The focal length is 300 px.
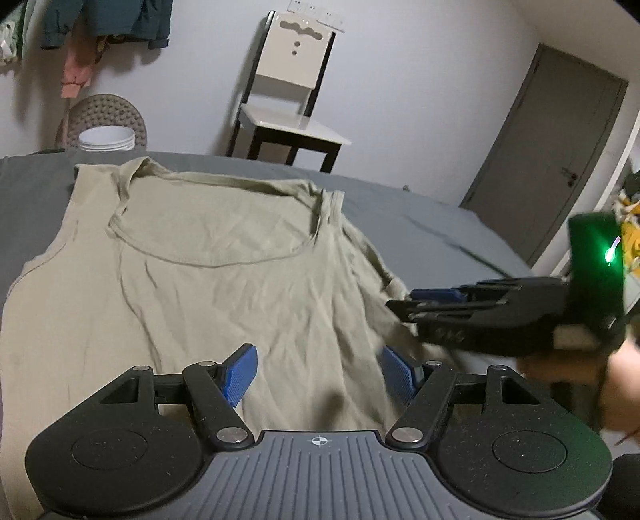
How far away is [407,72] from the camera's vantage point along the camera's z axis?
145.3 cm

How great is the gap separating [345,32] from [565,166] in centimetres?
189.2

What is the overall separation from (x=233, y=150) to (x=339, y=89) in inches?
26.44

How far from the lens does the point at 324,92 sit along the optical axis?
1.403 meters

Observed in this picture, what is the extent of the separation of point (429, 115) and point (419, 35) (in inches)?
23.11

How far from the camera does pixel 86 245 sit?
186mm

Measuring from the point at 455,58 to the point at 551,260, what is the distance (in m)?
1.656

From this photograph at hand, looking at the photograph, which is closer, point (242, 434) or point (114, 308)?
point (242, 434)

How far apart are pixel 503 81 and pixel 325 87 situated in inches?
62.77

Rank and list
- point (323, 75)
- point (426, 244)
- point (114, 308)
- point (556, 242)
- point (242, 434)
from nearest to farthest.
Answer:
point (242, 434)
point (114, 308)
point (426, 244)
point (323, 75)
point (556, 242)

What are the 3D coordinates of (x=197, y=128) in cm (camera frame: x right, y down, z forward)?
(-60.5, -74.8, 129.2)

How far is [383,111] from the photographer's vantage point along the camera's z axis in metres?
1.609

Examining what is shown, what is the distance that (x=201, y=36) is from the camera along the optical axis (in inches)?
37.95

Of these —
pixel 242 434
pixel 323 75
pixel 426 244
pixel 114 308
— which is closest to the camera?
pixel 242 434

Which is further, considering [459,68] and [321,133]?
[459,68]

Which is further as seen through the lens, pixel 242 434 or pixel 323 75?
pixel 323 75

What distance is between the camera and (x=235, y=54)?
1095mm

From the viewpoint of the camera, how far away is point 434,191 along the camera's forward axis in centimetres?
228.6

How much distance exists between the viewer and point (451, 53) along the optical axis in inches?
56.16

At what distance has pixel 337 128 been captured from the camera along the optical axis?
1.587 metres

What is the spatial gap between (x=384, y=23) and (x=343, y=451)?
186.5 centimetres

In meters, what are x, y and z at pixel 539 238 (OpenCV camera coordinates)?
(1.773, -0.312, 1.908)

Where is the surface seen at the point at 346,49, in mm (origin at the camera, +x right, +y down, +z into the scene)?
(150, -1212, 1252)
